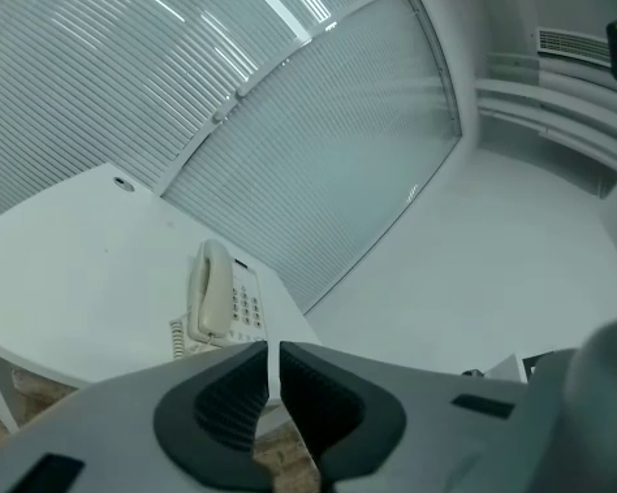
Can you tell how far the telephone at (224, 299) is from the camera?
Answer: Roughly 10.8 inches.
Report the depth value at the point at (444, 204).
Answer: Estimated at 47.5 inches.
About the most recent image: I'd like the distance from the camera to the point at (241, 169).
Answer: Looks like 25.7 inches.
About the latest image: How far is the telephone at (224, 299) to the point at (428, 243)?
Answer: Estimated: 49.0 inches.
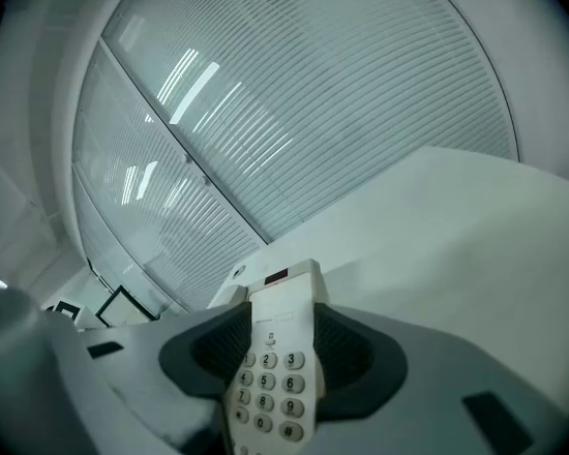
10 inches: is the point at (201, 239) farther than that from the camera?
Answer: Yes.
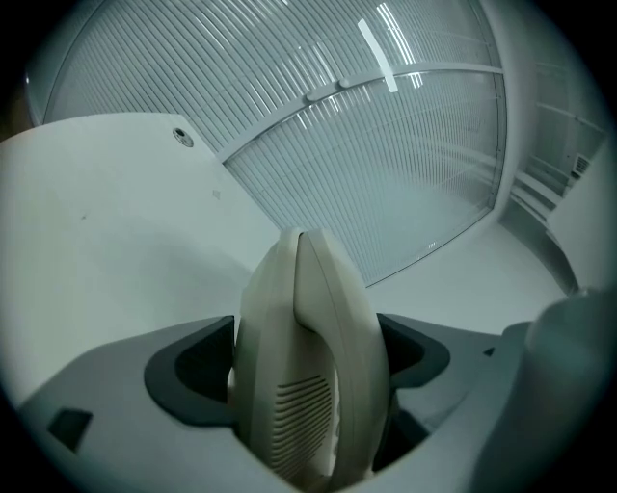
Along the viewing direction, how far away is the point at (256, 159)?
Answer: It's roughly 16.3 inches from the lens.
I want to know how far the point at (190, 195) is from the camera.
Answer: Maybe 8.5 inches.
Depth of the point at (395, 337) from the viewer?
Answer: Roughly 2.8 inches from the viewpoint.
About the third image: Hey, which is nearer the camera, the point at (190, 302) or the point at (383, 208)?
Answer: The point at (190, 302) is closest.
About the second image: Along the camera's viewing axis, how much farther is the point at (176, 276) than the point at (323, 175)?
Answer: Roughly 17.1 inches farther from the camera.
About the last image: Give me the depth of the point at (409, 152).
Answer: The depth is 18.1 inches.
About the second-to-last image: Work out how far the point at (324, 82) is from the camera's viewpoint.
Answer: About 12.7 inches.
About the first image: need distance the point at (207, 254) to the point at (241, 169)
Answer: roughly 17.6 inches
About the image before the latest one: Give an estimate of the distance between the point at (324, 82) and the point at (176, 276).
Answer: 48.2 inches or so.
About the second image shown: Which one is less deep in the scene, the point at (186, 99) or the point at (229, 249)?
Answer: The point at (186, 99) is nearer.
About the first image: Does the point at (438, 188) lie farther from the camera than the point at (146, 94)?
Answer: Yes.
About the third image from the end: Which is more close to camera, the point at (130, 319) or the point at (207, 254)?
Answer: The point at (130, 319) is the nearer one.
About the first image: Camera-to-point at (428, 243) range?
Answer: 45.5 inches from the camera.
